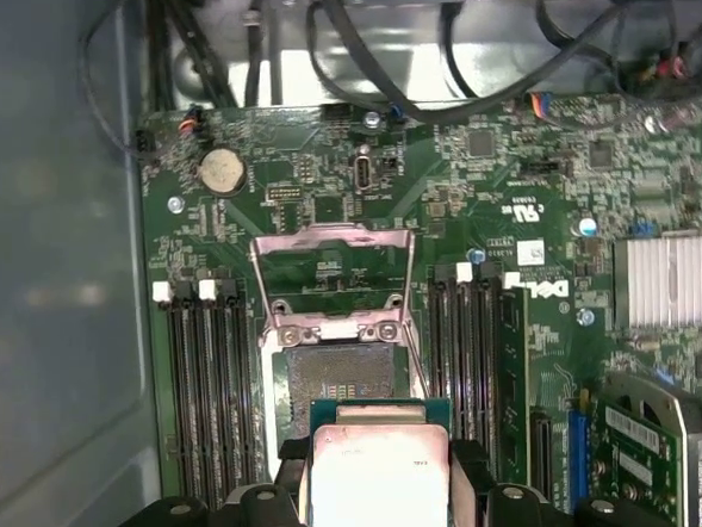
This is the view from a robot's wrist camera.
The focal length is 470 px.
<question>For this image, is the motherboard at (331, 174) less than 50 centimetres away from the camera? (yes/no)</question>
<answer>yes</answer>
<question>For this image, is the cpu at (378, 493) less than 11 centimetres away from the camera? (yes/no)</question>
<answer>no</answer>
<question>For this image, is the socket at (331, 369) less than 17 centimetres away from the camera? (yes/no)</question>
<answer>no</answer>
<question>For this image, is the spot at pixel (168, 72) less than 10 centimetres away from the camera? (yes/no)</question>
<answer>no</answer>
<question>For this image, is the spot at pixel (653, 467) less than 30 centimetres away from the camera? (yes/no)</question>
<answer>yes</answer>
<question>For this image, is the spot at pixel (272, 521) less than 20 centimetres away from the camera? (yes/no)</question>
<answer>yes</answer>
